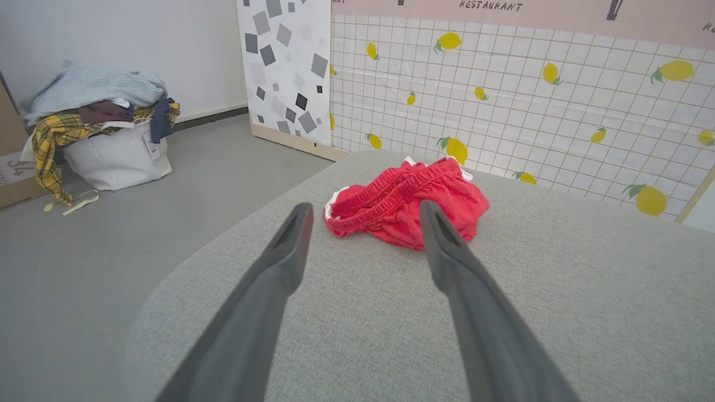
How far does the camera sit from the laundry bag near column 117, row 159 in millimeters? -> 1029
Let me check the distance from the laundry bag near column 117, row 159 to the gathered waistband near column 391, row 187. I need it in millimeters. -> 1194
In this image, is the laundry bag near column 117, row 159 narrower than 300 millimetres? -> Yes.
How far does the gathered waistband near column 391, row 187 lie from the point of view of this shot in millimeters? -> 316
